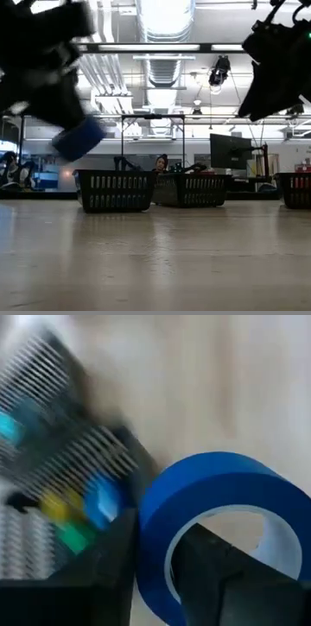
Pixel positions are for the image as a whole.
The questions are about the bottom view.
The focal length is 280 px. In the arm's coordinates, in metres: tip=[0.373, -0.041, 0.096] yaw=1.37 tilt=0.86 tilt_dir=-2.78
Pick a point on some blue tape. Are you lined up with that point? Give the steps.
Blue tape: at (232, 530)
Going straight down, the gripper lands at: (219, 545)
Error right in the image ≈ 0.009 m
Error up in the image ≈ 0.009 m
Image right, in the arm's axes = (cos(yaw), sin(yaw)) = (cos(1.37), sin(1.37)) = (0.199, 0.980)
Image up, in the arm's axes = (-sin(yaw), cos(yaw)) = (-0.980, 0.199)
Move = error right × image right + error up × image up = 0.009 × (0.199, 0.980) + 0.009 × (-0.980, 0.199) = (-0.007, 0.011) m
New position = tip + move = (0.373, -0.041) + (-0.007, 0.011) = (0.366, -0.030) m
Distance to move = √((-0.007)² + 0.011²) = 0.013 m
Lined up (within 0.02 m)? 0.013 < 0.02, so yes
